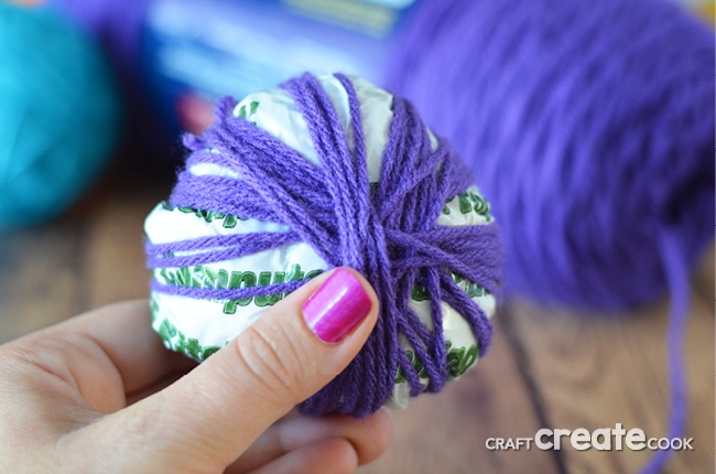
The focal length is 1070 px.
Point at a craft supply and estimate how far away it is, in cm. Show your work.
Location: (324, 219)
Endpoints: (179, 180), (496, 295)
Apparent span = √((496 - 179)² + (295 - 180)²) = 337 px
Actual span ≈ 7.3 cm
Distance = focal length × actual span / apparent span = 1070 × 7.3 / 337 = 23.2 cm
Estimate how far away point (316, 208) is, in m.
0.227
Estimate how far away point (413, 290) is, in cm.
23.1
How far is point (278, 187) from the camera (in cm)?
22.5
